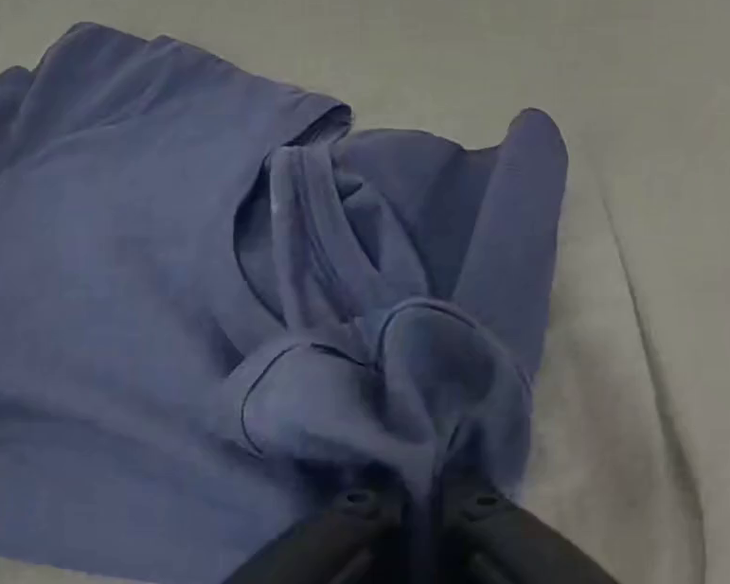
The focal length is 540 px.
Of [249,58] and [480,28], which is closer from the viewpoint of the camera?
[480,28]

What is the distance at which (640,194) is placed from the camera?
212mm

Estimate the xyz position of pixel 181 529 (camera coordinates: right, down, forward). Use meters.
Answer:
(-0.061, 0.078, 0.161)

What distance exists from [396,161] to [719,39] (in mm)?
236

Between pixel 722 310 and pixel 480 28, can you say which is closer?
pixel 722 310

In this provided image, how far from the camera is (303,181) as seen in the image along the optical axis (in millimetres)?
199

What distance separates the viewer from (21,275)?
0.748 feet

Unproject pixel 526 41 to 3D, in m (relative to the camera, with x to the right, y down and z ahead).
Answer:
(0.095, -0.150, 0.288)

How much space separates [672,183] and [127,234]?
244mm

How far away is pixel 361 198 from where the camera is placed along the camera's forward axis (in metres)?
0.193

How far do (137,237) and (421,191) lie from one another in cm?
12.2

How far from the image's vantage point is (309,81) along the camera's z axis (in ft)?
0.999

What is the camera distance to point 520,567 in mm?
71

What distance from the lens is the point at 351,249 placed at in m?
0.184

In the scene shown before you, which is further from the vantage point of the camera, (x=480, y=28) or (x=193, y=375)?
(x=480, y=28)

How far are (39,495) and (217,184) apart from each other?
145 mm

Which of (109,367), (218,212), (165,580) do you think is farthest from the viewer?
(218,212)

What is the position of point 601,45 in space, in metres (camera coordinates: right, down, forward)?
(0.138, -0.144, 0.272)

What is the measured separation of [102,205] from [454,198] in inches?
6.46

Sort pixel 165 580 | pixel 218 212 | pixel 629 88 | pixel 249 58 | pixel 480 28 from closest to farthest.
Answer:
pixel 165 580
pixel 218 212
pixel 629 88
pixel 480 28
pixel 249 58

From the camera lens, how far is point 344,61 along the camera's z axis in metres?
0.311

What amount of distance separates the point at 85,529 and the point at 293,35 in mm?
319

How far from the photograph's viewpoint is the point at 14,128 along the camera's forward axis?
11.48 inches
